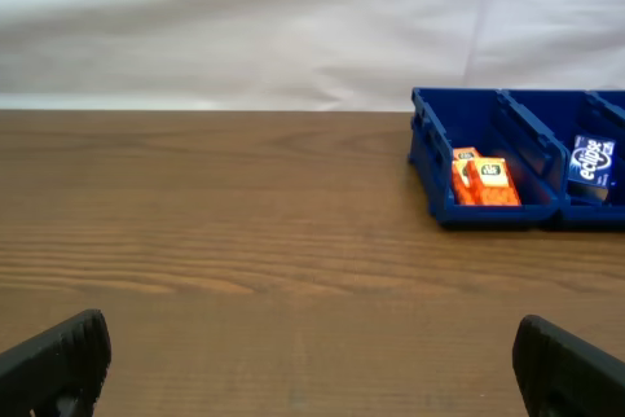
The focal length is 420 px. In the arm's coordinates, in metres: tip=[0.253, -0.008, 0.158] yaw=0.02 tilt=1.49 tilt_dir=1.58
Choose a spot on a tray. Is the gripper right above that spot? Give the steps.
Tray: pixel (545, 171)
Going straight down, the gripper lands: below the picture
Error right in the picture: about 0.197 m
Error up in the picture: about 0.265 m
Picture right, in the arm's axes = (cos(yaw), sin(yaw)) = (cos(0.02), sin(0.02)) = (1.000, 0.020)
Picture up, in the arm's axes = (-sin(yaw), cos(yaw)) = (-0.020, 1.000)
Move = error right * picture right + error up * picture up = 0.197 * (1.000, 0.020) + 0.265 * (-0.020, 1.000) = (0.192, 0.269) m
Target = tip + move = (0.253, -0.008) + (0.192, 0.269) = (0.445, 0.261) m
Length of the move = sqrt(0.192^2 + 0.269^2) = 0.330 m
Lined up (within 0.02 m)? 0.330 >= 0.02, so no
